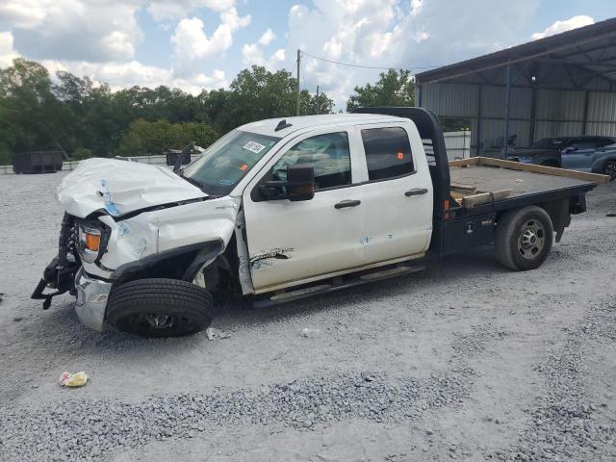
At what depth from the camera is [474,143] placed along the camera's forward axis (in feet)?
85.3

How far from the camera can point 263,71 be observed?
63.1m

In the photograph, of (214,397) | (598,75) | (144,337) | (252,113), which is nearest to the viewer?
(214,397)

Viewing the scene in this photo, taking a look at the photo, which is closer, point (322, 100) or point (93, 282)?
point (93, 282)

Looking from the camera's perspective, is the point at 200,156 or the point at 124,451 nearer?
the point at 124,451

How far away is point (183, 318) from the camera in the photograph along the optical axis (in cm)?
416

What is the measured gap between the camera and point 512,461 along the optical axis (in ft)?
9.46

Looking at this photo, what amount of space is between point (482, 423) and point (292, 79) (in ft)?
213

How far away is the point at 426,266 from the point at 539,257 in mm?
1367

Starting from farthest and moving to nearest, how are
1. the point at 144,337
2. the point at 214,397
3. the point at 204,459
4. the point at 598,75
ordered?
1. the point at 598,75
2. the point at 144,337
3. the point at 214,397
4. the point at 204,459

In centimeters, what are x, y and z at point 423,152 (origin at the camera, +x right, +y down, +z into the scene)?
(123, -84, 550)

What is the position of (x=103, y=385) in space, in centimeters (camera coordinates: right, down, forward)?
(-151, 114, 380)

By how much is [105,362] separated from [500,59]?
61.3ft

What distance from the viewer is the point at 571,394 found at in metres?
3.53

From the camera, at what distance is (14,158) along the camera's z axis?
25688 mm

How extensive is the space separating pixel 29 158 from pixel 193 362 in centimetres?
2497

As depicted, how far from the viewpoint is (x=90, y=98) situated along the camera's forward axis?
67.8 m

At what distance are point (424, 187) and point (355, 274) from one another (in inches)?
46.5

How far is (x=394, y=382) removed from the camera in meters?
3.75

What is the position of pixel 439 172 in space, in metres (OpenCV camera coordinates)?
(1.42, -0.63, 5.57)

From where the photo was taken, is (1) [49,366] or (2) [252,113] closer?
(1) [49,366]

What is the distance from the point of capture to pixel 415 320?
16.0ft

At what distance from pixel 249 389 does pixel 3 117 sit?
65.9 m
